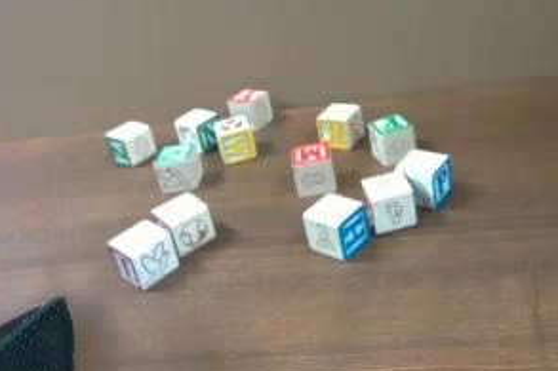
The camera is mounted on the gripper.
The pale wooden football-marked cube located at (141, 246) — how wide is it in reality? Tell me briefly.
Answer: In reality, the pale wooden football-marked cube located at (141, 246) is 39 mm wide.
Along the viewing direction, how far away is the pale wooden football-marked cube located at (141, 246)? Tell me briefly.
Answer: The pale wooden football-marked cube located at (141, 246) is at a depth of 406 mm.
